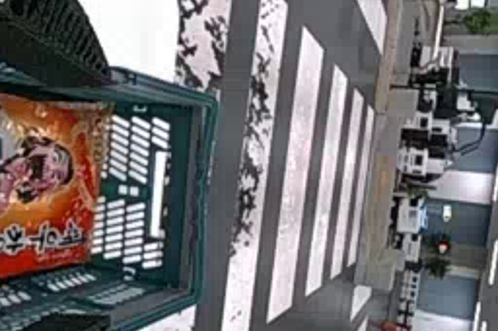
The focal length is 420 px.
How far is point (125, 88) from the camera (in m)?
0.326
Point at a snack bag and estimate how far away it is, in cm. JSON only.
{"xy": [8, 150], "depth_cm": 33.0}
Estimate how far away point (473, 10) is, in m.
12.901
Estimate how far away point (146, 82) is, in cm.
32.8
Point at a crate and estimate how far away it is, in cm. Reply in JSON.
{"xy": [137, 285], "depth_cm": 42.3}
